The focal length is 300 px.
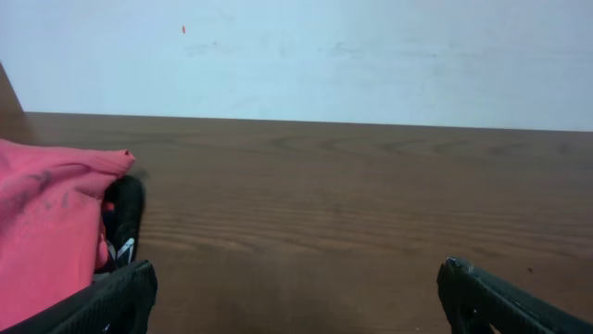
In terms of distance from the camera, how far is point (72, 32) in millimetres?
540

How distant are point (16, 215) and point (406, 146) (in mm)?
523

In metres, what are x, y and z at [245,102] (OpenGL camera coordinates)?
(-0.104, 0.128, -0.593)

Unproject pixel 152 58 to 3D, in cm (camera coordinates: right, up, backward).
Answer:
(-27.0, 20.1, -55.4)

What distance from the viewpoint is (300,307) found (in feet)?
0.871

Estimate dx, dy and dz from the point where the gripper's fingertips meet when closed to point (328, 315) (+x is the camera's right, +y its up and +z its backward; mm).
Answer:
(27, -95, -164)

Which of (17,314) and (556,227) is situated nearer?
(17,314)

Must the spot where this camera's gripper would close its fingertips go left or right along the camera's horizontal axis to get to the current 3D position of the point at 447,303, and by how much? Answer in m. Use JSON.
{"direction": "right", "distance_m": 0.047}

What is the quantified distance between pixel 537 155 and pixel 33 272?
697mm

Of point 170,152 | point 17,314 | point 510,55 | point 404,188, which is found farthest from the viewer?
point 510,55

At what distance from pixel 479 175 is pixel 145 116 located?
620mm

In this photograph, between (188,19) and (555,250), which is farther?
(188,19)

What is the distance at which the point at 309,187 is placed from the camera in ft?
1.376

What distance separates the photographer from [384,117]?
0.609 meters

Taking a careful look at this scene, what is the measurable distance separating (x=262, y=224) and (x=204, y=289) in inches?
3.92

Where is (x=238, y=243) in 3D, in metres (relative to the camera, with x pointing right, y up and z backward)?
(-0.065, -0.083, -0.328)

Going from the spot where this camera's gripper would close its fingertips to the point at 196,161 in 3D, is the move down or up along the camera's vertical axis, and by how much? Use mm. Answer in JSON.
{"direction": "up", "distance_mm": 43}

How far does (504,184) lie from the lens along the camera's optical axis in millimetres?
444

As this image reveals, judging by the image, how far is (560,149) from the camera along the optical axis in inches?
21.48

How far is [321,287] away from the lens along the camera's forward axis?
28.4cm

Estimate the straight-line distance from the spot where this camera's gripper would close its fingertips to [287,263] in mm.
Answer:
221

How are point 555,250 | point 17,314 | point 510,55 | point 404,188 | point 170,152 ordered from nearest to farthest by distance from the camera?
point 17,314, point 555,250, point 404,188, point 170,152, point 510,55

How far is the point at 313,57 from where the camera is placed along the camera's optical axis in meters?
0.548

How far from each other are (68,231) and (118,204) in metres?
0.096

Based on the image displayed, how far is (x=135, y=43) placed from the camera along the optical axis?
0.541 metres

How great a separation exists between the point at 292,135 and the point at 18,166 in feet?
1.236

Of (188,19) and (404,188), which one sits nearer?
(404,188)
